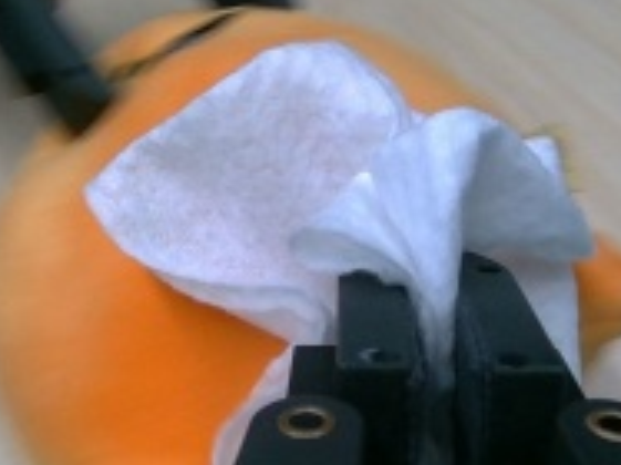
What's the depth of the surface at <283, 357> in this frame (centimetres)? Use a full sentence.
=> From the viewpoint of this photo, the surface at <283, 357> is 10.6 cm away.
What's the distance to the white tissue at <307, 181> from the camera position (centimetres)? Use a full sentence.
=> Relative to the camera, the white tissue at <307, 181> sits at a depth of 10.7 cm.
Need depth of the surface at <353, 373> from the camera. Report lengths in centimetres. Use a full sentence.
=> Relative to the camera, the surface at <353, 373> sits at a depth of 7.3 cm.
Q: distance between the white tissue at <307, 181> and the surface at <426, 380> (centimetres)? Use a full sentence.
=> Between the white tissue at <307, 181> and the surface at <426, 380>, the distance is 3.6 cm.
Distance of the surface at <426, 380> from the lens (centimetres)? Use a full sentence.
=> Relative to the camera, the surface at <426, 380> sits at a depth of 8.8 cm.
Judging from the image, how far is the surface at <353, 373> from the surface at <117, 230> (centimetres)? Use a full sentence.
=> The distance of the surface at <353, 373> from the surface at <117, 230> is about 5.5 cm.
